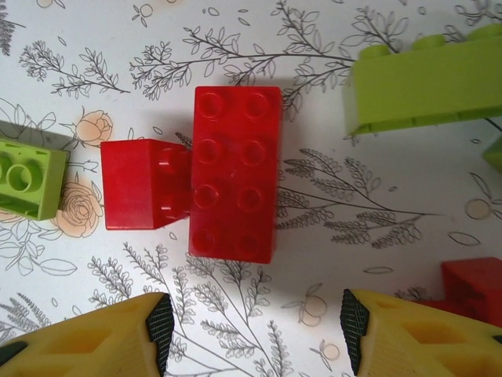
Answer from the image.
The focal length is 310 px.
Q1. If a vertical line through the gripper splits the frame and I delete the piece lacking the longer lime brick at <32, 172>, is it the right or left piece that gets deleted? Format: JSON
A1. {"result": "right"}

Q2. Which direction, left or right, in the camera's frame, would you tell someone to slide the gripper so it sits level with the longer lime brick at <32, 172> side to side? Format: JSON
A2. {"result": "left"}

